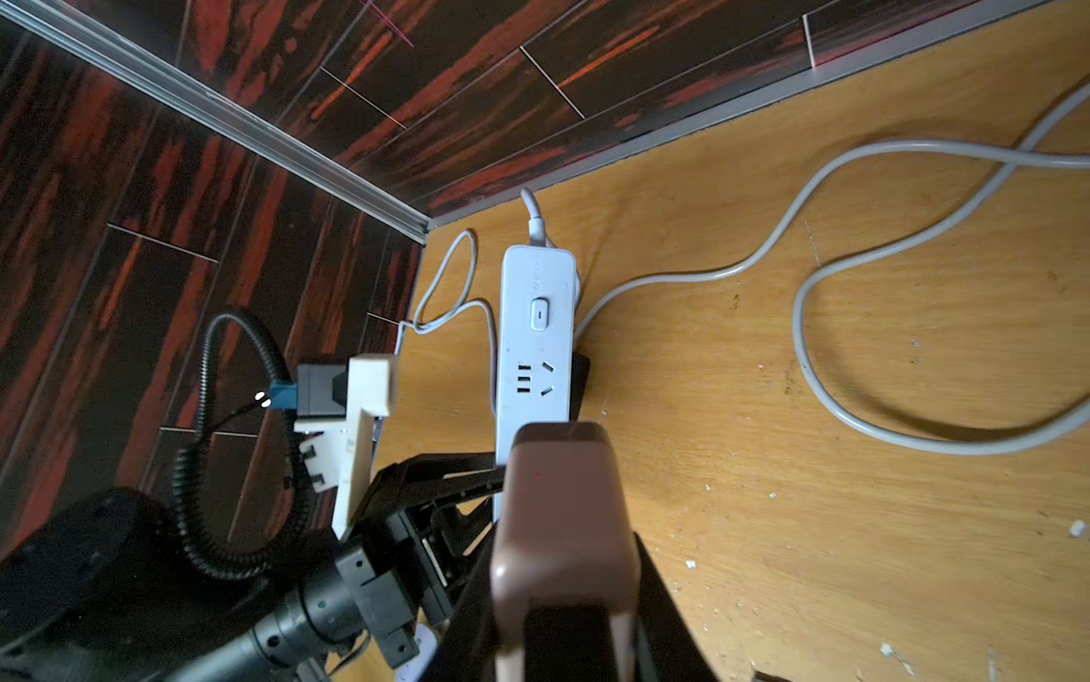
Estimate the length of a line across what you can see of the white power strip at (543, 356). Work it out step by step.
Physical size ≈ 4.4 cm
Opposite edges: (498, 354), (571, 358)
Size in pixels = √((571 − 498)² + (358 − 354)²) = 73 px
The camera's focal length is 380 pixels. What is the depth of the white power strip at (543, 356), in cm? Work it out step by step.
Depth = focal length × physical size ÷ size in pixels = 380 × 4.4 ÷ 73 = 22.9 cm
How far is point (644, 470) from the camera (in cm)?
34.5
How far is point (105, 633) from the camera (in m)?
0.165
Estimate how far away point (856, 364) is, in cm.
26.7
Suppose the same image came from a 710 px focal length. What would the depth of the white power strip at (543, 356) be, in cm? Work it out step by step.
Depth = focal length × physical size ÷ size in pixels = 710 × 4.4 ÷ 73 = 42.8 cm
